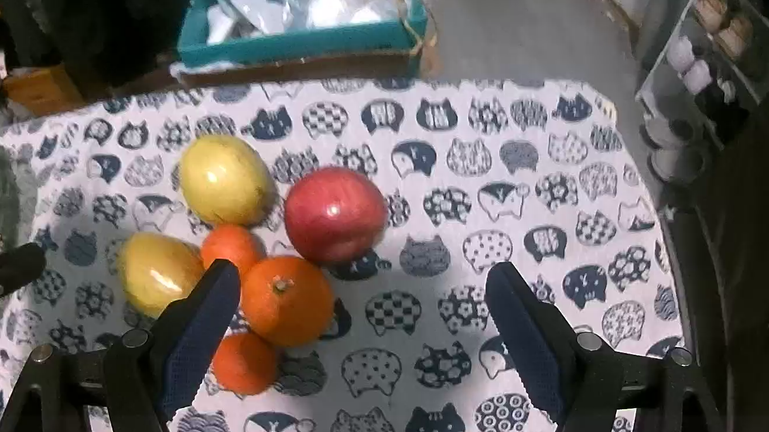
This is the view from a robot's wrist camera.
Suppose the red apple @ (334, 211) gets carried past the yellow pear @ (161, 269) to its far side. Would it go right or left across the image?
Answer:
Left.
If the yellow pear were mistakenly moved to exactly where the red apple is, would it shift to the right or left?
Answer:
Right.
